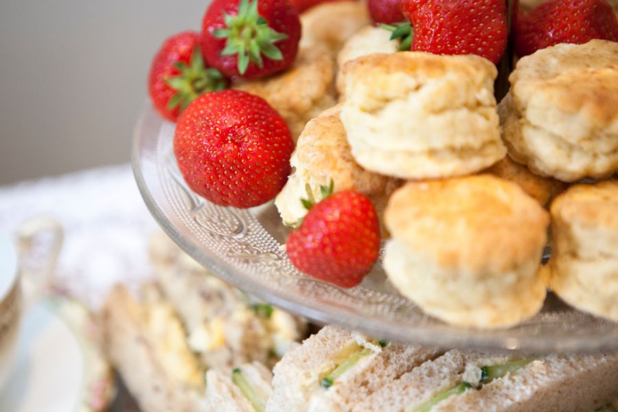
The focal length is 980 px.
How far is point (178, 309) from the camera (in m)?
0.484
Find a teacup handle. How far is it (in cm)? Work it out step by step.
Pixel: (26, 250)
Edge pixels: (29, 306), (42, 215)
Apparent size = √((42 - 29)² + (306 - 215)²) = 92 px
Actual size ≈ 4.4 cm
Distance = focal length × actual size / apparent size = 980 × 4.4 / 92 = 46.9 cm
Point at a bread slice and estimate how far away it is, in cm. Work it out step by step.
Pixel: (220, 312)
Edge pixels: (150, 253), (277, 358)
Apparent size = √((277 - 150)² + (358 - 253)²) = 165 px
Actual size ≈ 7.7 cm
Distance = focal length × actual size / apparent size = 980 × 7.7 / 165 = 45.7 cm
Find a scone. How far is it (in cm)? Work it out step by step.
Pixel: (422, 115)
Edge pixels: (344, 104), (498, 124)
Apparent size = √((498 - 344)² + (124 - 104)²) = 155 px
Actual size ≈ 5.0 cm
Distance = focal length × actual size / apparent size = 980 × 5.0 / 155 = 31.6 cm
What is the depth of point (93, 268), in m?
0.574
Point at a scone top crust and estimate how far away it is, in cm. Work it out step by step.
Pixel: (469, 222)
Edge pixels: (386, 211), (546, 232)
Apparent size = √((546 - 386)² + (232 - 211)²) = 161 px
Actual size ≈ 4.9 cm
Distance = focal length × actual size / apparent size = 980 × 4.9 / 161 = 29.8 cm
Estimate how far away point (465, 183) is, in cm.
30.8
